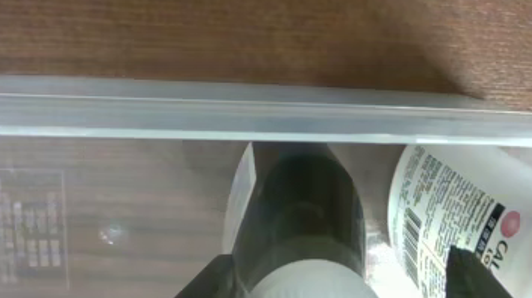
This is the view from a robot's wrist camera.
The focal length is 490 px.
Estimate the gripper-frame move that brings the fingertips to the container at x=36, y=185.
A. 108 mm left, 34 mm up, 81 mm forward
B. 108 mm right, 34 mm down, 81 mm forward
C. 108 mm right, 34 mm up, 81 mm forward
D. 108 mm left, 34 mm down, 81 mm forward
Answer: D
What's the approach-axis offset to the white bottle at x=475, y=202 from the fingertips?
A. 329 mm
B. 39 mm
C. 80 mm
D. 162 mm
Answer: B
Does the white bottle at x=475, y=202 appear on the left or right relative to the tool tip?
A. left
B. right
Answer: B
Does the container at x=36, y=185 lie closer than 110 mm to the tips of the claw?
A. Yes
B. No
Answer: B
